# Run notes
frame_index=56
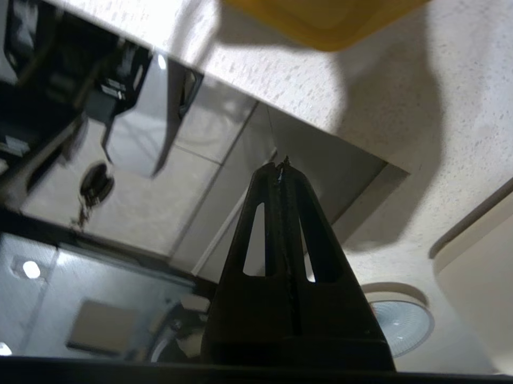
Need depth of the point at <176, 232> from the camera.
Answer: 55.3 in
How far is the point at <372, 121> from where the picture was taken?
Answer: 13.0 in
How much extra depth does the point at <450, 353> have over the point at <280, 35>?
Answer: 15.6 in
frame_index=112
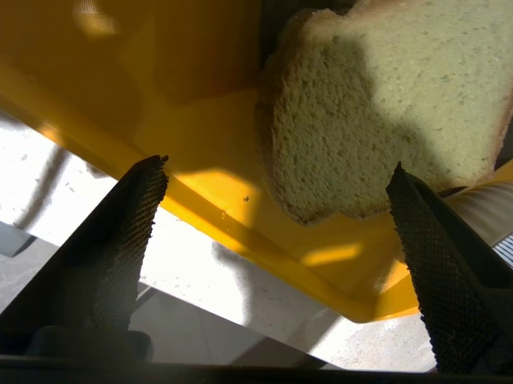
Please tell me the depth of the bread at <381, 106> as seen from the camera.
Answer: 5.9 in
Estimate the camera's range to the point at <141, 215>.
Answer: 3.8 in
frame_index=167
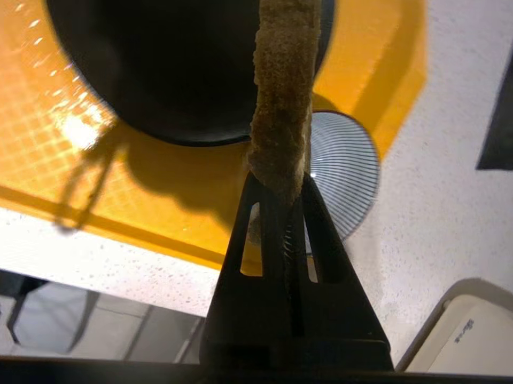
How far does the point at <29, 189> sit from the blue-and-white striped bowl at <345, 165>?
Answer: 9.7 in
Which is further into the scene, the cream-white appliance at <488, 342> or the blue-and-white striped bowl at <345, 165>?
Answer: the cream-white appliance
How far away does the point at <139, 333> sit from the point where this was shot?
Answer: 45.1 in
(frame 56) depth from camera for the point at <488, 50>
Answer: 11.6 in
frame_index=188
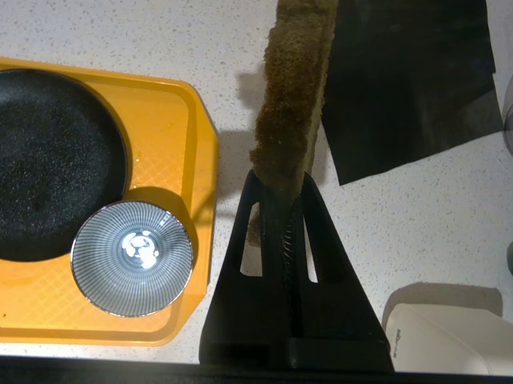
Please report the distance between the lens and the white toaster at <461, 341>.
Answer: 12.8 in
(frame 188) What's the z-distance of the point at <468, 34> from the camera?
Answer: 17.8 in
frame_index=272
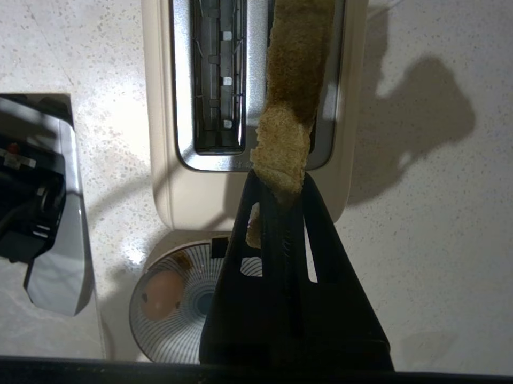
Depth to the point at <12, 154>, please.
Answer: 33.7 in
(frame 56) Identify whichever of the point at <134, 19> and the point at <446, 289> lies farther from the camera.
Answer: the point at <446, 289>
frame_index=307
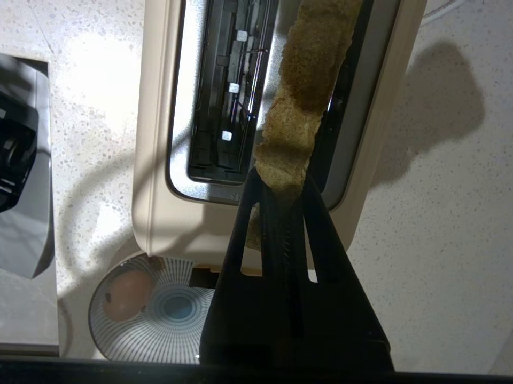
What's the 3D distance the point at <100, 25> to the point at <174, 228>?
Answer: 8.1 in
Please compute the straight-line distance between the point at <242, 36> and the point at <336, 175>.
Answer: 3.3 in
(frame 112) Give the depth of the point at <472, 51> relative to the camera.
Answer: 6.0 in
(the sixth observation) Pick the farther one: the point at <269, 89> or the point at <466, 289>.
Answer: the point at <466, 289>
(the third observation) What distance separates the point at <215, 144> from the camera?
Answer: 10.4 in
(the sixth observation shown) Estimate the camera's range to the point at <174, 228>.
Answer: 7.0 in
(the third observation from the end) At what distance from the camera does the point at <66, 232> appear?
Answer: 14.0 in
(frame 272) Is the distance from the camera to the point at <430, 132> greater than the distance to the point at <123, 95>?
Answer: yes
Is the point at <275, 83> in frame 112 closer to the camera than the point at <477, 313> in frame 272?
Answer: yes
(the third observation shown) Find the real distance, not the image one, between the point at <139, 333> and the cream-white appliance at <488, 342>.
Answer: 41.2 in
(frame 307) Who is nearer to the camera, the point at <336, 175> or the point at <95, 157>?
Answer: the point at <336, 175>
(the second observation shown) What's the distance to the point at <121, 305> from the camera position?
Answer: 3.2 in
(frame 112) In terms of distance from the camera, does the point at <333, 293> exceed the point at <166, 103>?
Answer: yes
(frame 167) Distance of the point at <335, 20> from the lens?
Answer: 11.4 in
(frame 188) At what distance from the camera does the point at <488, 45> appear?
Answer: 18.0 in
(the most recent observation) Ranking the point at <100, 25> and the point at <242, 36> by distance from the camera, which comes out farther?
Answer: the point at <100, 25>
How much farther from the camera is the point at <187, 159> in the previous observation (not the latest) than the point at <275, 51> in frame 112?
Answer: 3.1 in
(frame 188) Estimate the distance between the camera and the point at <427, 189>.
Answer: 17.8 in
